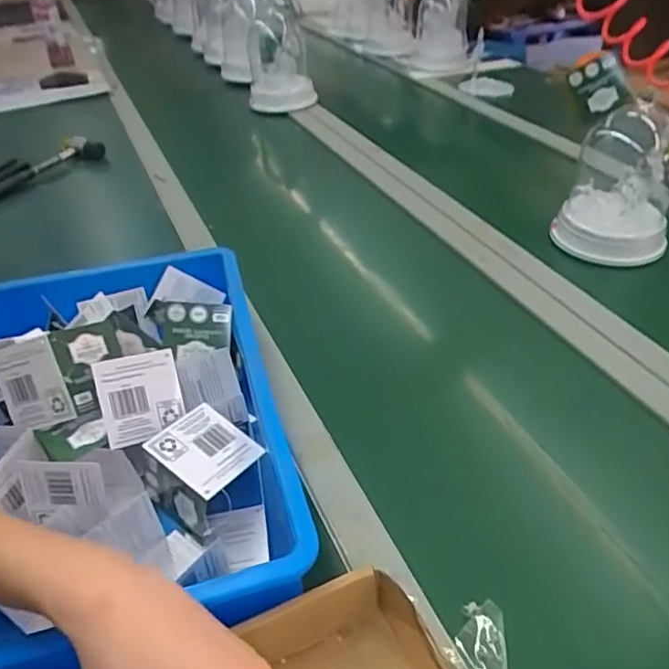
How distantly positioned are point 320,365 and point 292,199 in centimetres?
82.4

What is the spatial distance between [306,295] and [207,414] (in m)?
1.60

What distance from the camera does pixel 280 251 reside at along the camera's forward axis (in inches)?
75.47

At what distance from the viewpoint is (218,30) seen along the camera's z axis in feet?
4.61

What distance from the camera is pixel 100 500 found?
44.5cm

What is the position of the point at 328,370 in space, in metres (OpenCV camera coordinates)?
(-0.021, 0.142, 2.254)

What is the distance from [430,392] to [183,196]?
1.31 meters

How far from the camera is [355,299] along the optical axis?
77.10 inches

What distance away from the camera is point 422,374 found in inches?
82.11

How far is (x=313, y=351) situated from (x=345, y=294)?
0.37 metres

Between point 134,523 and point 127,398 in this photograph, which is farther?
point 127,398

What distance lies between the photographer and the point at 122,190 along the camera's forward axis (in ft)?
3.60

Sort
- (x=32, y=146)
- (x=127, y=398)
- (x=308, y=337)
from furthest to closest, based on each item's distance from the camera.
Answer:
(x=308, y=337) > (x=32, y=146) > (x=127, y=398)

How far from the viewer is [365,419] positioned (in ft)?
7.62

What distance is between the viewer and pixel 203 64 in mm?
1627

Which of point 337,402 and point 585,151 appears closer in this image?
point 585,151

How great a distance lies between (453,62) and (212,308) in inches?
46.07

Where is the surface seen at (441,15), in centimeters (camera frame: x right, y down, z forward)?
(26.3, -77.5, 143.8)

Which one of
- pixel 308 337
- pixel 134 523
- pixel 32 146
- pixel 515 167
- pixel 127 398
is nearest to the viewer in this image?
pixel 134 523

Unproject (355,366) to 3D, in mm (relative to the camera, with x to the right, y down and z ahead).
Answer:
(79, 124, 2188)

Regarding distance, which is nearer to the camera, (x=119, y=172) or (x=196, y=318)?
(x=196, y=318)

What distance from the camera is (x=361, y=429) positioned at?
231.8cm

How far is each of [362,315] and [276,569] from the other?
5.660 feet
